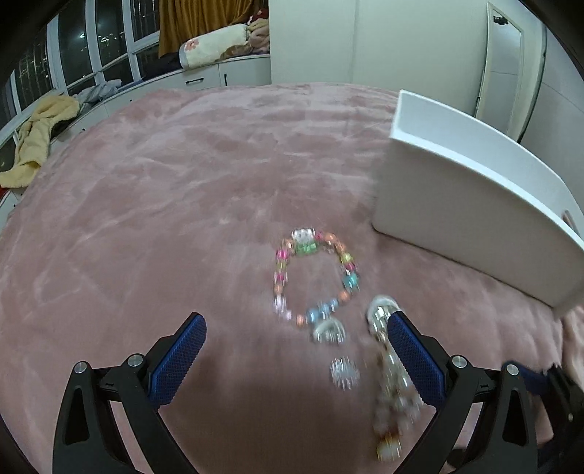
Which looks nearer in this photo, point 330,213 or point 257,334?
point 257,334

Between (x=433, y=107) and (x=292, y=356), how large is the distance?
0.988 feet

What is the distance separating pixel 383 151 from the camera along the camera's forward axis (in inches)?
10.56

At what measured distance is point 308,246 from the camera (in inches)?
7.12

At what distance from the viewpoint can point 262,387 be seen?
12.0 cm

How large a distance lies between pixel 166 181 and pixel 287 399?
0.825ft

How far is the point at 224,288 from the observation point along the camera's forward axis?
15.8cm

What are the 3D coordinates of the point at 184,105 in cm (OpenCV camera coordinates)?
(-25.7, -34.6, 40.1)

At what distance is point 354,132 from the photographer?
29.5 cm

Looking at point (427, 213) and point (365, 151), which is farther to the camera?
point (365, 151)

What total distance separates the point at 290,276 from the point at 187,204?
13.0cm

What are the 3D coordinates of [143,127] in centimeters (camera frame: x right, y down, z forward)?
(-30.9, -25.5, 33.1)

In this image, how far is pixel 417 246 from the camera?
0.599ft

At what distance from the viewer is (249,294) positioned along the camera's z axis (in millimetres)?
156

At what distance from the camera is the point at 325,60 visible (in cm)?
74.7

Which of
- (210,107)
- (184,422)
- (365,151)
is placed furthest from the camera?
(210,107)

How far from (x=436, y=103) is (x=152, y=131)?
1.484ft

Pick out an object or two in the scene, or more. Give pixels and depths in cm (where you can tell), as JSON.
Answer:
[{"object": "pink blanket", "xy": [146, 218], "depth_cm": 19.0}, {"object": "colourful bead bracelet", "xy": [315, 278]}, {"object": "floral cushion", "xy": [215, 45]}, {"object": "white wardrobe door", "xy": [511, 62]}, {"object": "yellow cloth", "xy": [33, 146]}, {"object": "white box", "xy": [475, 218], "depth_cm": 12.6}]
